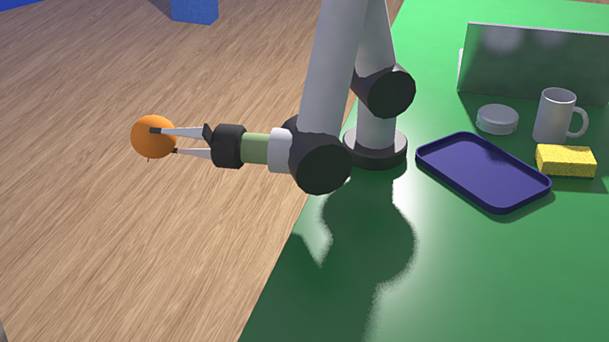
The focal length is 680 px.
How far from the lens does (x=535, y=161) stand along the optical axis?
1351 mm

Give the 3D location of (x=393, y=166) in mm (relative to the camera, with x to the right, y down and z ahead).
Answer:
(174, -9, 1330)

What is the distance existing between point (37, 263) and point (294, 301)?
1.377 metres

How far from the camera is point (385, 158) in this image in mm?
1310

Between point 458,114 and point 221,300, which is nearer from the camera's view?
point 458,114

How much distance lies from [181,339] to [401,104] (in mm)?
1002

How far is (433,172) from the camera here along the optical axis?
4.317 ft

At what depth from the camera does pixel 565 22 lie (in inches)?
77.14

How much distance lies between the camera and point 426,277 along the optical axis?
1082mm

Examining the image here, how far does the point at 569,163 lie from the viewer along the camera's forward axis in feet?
4.237

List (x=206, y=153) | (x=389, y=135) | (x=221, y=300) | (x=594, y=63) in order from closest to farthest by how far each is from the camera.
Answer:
(x=206, y=153)
(x=389, y=135)
(x=594, y=63)
(x=221, y=300)

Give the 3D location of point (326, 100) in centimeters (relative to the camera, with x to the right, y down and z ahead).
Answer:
(3.6, -11.5, 110.6)

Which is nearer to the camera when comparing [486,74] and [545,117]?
[545,117]

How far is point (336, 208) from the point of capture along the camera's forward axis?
1228mm

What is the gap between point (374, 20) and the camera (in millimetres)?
1169

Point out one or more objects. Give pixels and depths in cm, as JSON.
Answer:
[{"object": "laptop", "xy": [533, 62], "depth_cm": 148.1}, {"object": "sponge", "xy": [565, 161], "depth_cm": 129.4}, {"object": "mug", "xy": [557, 117], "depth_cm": 137.0}, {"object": "can", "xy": [497, 119], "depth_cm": 142.6}]

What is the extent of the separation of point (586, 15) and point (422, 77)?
0.679m

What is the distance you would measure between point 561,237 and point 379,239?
0.312m
